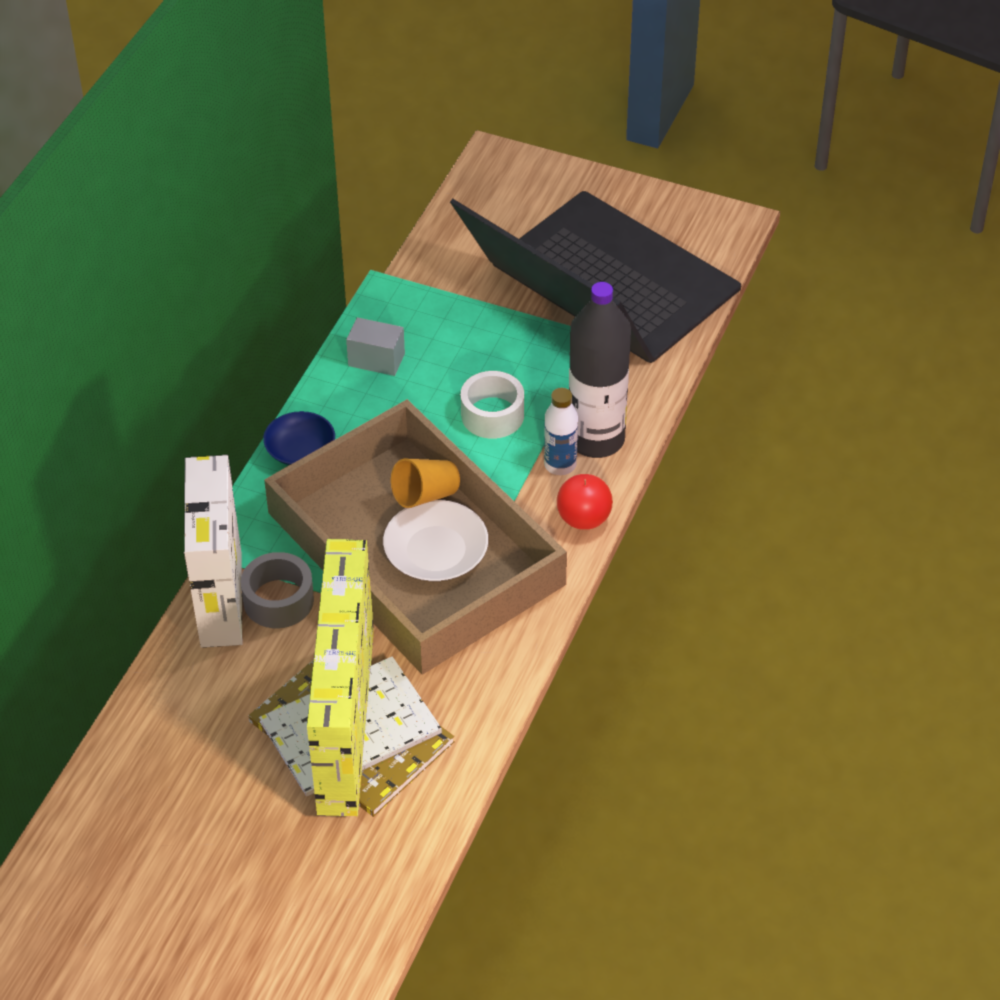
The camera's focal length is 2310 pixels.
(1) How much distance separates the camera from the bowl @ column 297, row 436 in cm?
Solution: Approximately 352 cm
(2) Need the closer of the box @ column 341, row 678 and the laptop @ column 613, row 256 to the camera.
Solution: The box
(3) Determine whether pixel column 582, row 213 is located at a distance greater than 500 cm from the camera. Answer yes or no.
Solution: No
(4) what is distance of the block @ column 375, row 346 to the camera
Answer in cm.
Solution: Approximately 357 cm
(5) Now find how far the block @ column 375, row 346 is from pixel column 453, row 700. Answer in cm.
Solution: Approximately 65 cm
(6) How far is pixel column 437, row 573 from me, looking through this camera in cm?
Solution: Approximately 334 cm
